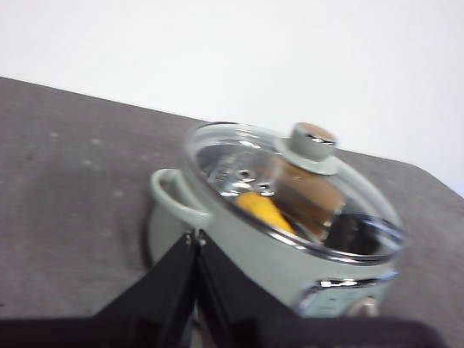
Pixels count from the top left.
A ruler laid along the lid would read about 23.7 centimetres.
